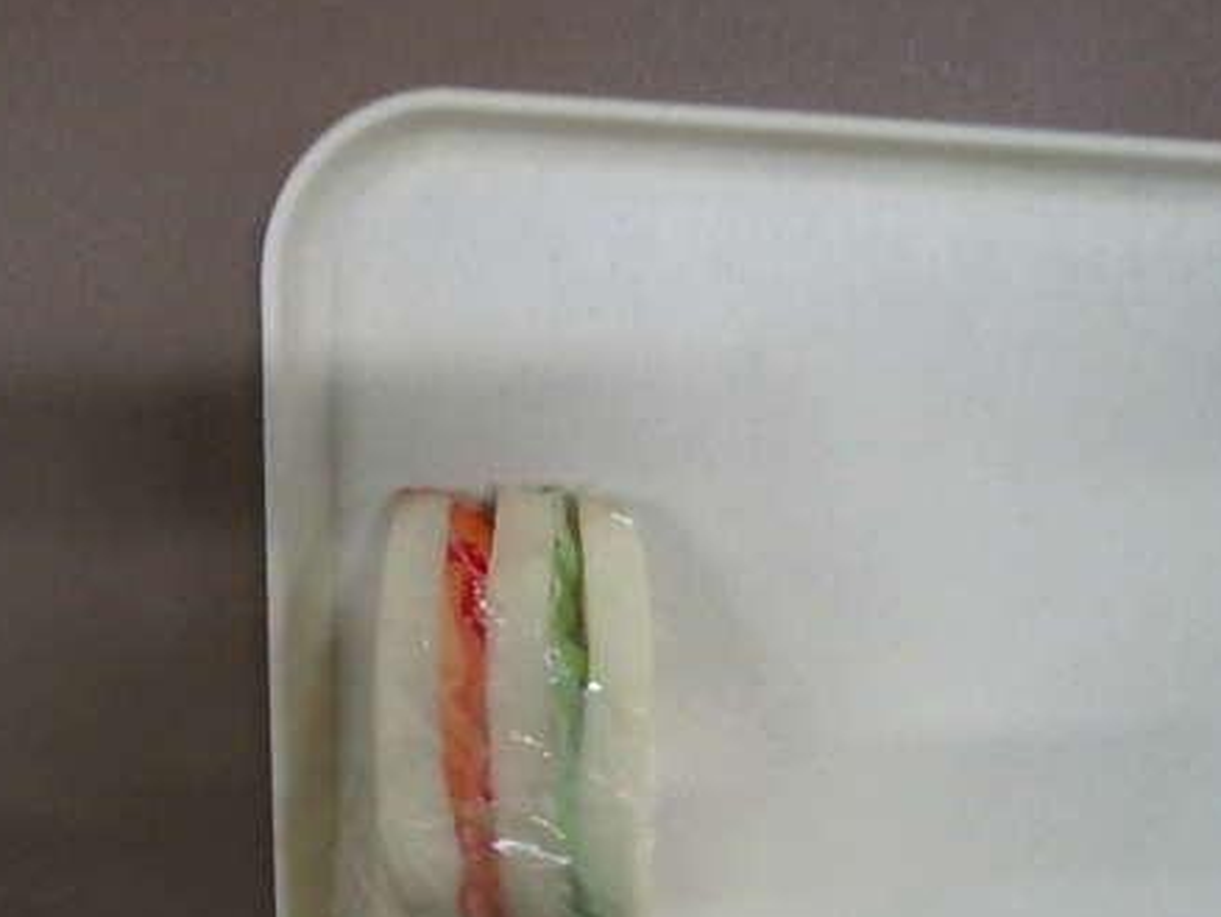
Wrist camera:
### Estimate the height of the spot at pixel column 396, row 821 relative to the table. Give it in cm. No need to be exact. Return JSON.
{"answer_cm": 7}

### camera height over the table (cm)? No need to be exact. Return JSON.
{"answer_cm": 22}

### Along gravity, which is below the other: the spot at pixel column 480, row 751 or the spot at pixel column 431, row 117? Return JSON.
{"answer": "spot at pixel column 431, row 117"}

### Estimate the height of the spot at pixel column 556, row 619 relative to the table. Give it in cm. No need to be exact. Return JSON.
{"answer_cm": 5}

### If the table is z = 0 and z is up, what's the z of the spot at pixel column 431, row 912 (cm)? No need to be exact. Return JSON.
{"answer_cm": 8}

